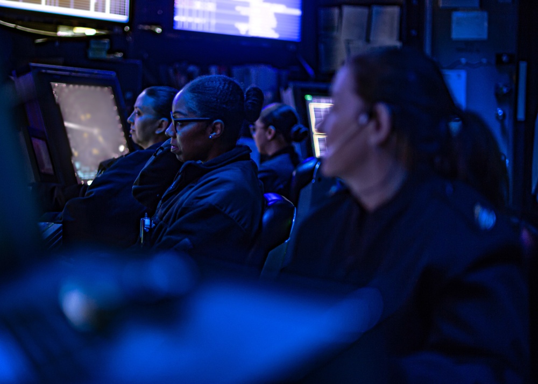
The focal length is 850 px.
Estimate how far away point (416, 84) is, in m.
1.486
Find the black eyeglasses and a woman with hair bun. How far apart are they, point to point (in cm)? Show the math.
Black eyeglasses: at (186, 120), depth ≈ 232.6 cm
Woman with hair bun: at (210, 173), depth ≈ 222.9 cm
Difference across the image ≈ 16.5 cm
Depth difference = 232.6 − 222.9 = 9.7 cm
Total distance = √(difference across the image² + depth difference²) = √(16.5² + 9.7²) = 19.1 cm
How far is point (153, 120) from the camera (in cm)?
276.9
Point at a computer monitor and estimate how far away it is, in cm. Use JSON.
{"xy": [72, 122], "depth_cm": 272.3}
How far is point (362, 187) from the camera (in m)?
1.513
